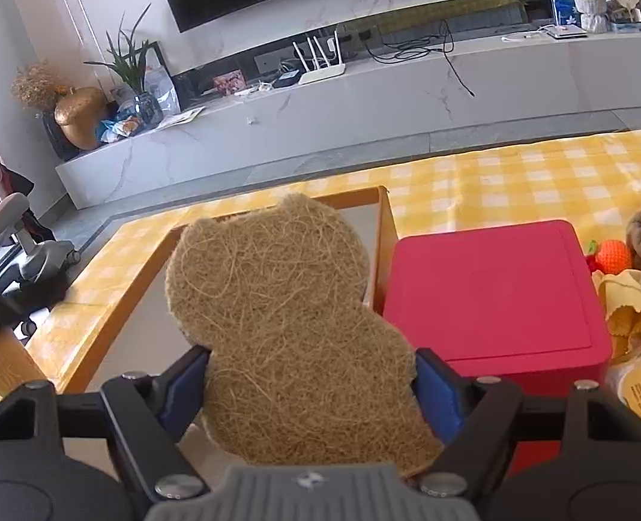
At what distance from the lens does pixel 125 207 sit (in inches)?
79.97

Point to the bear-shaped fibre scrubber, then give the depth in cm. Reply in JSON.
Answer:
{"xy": [287, 326], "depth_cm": 12.7}

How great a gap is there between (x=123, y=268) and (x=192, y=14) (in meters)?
1.469

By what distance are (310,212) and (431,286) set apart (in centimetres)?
12.1

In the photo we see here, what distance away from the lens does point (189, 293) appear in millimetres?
131

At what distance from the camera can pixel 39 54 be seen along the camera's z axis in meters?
1.923

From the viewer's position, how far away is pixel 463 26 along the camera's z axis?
153.7 cm

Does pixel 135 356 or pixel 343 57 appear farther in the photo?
pixel 343 57

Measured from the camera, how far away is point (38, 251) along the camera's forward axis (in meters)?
1.595

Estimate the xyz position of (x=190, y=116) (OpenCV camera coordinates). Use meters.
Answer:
(-0.555, -0.613, 1.803)

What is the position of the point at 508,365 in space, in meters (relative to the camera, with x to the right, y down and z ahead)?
(0.081, 0.046, 0.179)

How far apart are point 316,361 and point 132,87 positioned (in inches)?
80.77

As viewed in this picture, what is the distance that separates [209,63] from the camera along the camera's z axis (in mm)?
1851

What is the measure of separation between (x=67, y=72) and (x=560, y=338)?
253.0cm

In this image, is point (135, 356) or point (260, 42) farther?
point (260, 42)

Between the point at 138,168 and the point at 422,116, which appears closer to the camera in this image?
the point at 422,116

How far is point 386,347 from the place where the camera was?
0.411 ft

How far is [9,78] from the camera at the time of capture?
6.107ft
